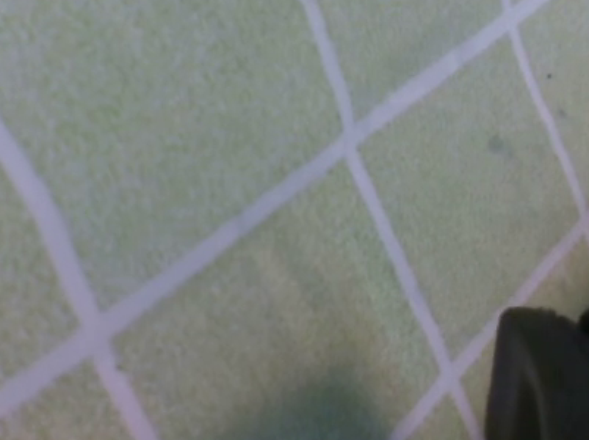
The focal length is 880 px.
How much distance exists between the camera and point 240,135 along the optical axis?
109mm

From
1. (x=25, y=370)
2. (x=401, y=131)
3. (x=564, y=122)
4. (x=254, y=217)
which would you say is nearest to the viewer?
(x=25, y=370)

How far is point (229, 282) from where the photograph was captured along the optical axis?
0.349 ft

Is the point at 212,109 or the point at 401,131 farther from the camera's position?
the point at 401,131

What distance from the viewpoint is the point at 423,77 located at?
0.134m

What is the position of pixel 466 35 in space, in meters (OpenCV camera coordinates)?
(0.027, -0.029, 0.142)

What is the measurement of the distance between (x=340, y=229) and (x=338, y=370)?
1.9cm

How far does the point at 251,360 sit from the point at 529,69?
0.253 feet

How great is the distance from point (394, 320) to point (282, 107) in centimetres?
3.5

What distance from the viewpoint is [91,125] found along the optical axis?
9.5 centimetres

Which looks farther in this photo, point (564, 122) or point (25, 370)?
point (564, 122)

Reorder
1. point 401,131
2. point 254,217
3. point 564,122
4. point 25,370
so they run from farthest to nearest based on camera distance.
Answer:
point 564,122 → point 401,131 → point 254,217 → point 25,370

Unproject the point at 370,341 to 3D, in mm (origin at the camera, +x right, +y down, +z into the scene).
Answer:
(10, 16, 122)

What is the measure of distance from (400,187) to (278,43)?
0.096ft

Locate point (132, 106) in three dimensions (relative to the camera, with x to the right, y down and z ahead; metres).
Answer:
(-0.018, -0.013, 0.099)

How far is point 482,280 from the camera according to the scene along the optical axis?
0.140m

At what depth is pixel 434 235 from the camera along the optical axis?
0.133 meters

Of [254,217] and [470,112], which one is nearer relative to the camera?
[254,217]

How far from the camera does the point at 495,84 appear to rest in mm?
147

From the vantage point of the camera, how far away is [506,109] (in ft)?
0.486

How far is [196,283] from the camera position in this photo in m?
0.103

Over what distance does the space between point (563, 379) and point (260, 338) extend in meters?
0.034
